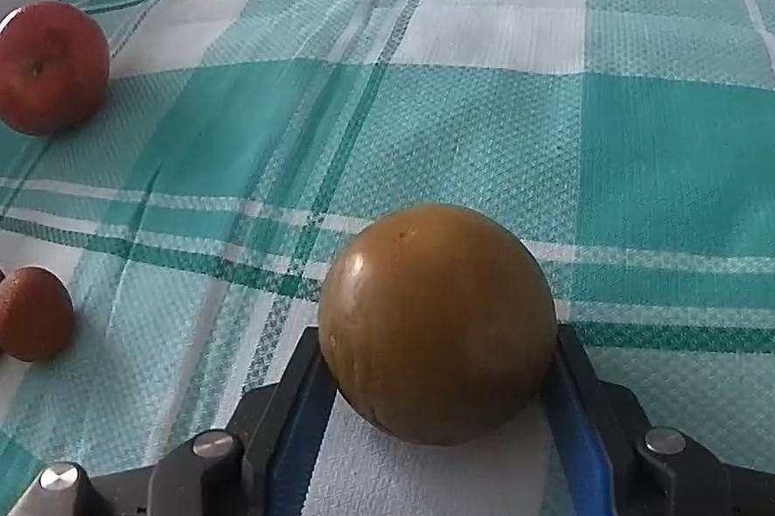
Q: Which direction in the image, down or up, should the brown fruit at (438, 329) be moved toward the apple?
A: up
Q: Going by the photo, to move the apple to where the brown fruit at (438, 329) is, would you go right or left?
A: right
Q: Considering the gripper fingers open to 3 centimeters, is the brown fruit at (438, 329) too wide to fit between them? Write 1 for yes and 0 for no.
A: 1
Q: With respect to the camera, is the apple moved farther or closer when it's brought to the brown fruit at (438, 329)?
A: closer
